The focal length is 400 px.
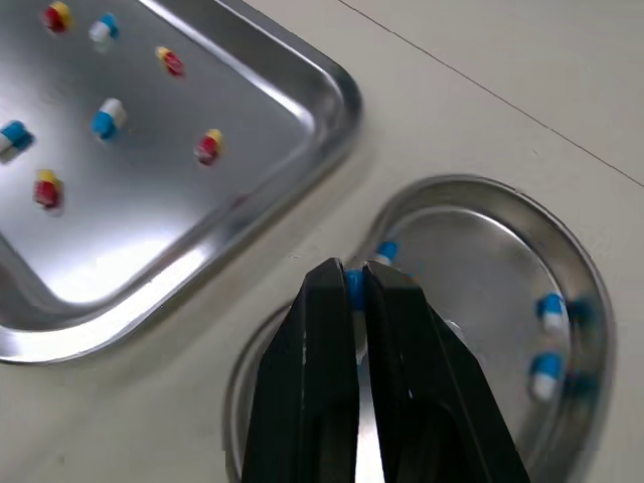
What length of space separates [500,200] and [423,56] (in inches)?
5.35

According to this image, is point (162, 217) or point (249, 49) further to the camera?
point (249, 49)

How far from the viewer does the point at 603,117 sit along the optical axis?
0.269 meters

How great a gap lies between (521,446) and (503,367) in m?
0.032

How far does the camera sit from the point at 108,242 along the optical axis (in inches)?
7.36

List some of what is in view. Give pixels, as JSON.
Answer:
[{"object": "blue-white capsule", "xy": [352, 287]}]

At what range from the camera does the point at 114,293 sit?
0.173 m

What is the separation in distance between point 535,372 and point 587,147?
0.164 meters

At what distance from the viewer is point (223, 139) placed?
0.225 meters

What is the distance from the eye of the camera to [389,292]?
0.256 feet

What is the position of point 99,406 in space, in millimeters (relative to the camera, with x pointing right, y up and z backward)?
(-87, -64, -152)

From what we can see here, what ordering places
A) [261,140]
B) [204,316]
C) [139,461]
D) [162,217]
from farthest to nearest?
1. [261,140]
2. [162,217]
3. [204,316]
4. [139,461]

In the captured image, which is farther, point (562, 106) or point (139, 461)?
point (562, 106)

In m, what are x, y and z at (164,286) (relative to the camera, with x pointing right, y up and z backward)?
(-0.062, -0.017, -0.154)

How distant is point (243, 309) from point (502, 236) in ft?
0.459

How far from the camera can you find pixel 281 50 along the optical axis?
0.239 meters

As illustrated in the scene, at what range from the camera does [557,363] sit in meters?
0.173

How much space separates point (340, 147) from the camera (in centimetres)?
19.4
